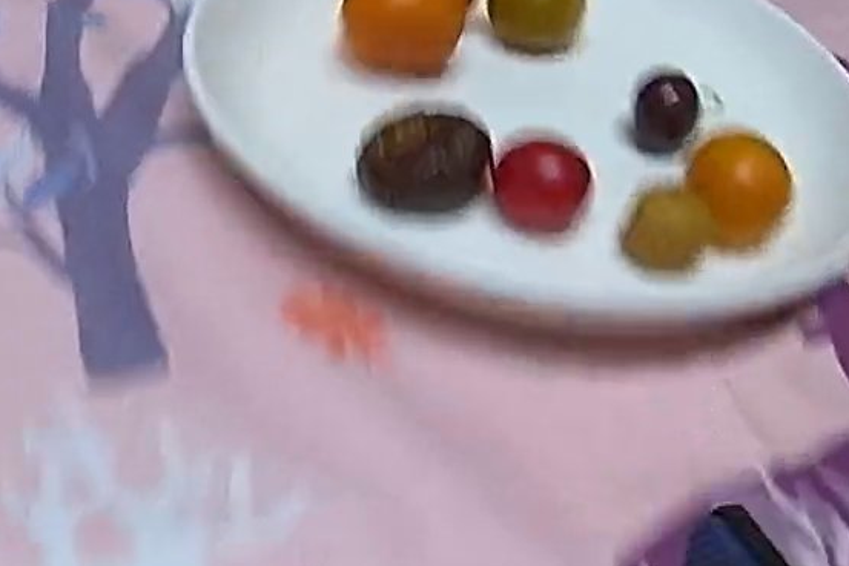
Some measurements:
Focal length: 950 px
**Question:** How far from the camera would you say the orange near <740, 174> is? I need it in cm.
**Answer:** 27 centimetres.

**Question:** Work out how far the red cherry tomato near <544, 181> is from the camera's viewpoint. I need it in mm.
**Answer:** 276 millimetres.

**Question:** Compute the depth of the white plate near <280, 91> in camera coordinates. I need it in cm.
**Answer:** 33 centimetres.

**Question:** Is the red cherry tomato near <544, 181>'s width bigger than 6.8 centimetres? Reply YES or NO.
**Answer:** NO.

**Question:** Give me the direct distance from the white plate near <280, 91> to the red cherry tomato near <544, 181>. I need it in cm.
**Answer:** 10 centimetres.

